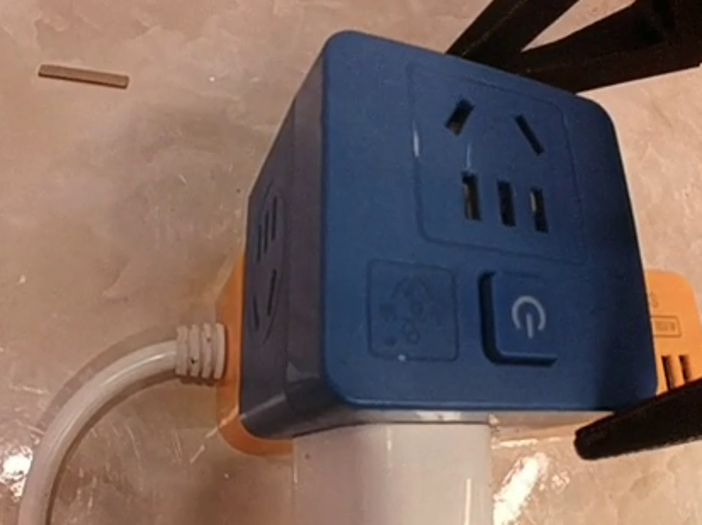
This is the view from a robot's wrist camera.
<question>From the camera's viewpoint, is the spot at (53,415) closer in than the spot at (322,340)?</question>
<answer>No</answer>
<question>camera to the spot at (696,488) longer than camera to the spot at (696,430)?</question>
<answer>Yes</answer>
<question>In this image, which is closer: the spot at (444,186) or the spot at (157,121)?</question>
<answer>The spot at (444,186)</answer>
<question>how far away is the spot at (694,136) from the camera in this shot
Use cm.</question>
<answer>29 cm</answer>
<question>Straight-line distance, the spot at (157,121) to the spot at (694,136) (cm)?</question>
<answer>27 cm</answer>
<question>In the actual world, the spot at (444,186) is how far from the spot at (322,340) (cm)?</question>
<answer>3 cm</answer>
